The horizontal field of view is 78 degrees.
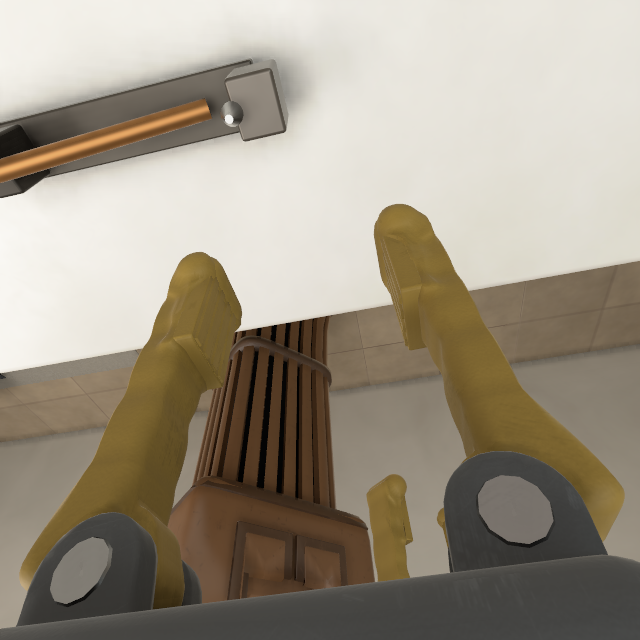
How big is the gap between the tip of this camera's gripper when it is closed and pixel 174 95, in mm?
281

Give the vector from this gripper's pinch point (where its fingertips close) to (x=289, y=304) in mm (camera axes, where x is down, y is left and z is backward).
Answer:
(-2, 32, -362)

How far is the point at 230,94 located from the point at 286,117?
0.05 metres

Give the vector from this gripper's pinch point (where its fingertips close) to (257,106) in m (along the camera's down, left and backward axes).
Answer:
(-0.140, 0.040, -0.157)

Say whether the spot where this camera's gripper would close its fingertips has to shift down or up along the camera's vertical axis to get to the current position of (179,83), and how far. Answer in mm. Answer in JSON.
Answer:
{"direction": "up", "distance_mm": 175}

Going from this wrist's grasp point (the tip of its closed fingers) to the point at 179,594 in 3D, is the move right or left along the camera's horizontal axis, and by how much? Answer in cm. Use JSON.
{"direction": "left", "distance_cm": 1.9}

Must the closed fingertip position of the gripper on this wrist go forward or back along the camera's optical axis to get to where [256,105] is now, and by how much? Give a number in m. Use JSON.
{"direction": "forward", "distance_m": 0.157}

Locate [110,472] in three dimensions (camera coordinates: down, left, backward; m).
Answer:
(0.029, 0.040, -0.077)

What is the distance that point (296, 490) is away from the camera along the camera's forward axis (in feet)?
2.37

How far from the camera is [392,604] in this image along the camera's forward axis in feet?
0.13

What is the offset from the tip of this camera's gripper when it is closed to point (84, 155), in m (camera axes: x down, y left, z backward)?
(-0.114, 0.182, -0.181)

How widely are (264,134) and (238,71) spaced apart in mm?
47

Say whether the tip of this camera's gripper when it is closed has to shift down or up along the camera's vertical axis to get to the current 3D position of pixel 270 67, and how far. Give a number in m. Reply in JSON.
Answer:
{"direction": "up", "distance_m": 0.162}

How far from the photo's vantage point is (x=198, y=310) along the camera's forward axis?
4.36 inches

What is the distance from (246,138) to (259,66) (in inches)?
1.98

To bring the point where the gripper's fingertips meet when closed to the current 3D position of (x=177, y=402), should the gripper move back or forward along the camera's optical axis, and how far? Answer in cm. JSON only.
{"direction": "back", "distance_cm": 3.5}

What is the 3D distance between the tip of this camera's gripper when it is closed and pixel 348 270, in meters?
0.34

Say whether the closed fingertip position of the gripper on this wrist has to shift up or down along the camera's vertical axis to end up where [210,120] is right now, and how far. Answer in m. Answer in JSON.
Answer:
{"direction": "up", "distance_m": 0.154}

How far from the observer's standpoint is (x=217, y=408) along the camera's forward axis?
0.86 metres

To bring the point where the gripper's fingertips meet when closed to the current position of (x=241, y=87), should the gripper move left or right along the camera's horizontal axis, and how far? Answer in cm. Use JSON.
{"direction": "left", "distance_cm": 5.0}
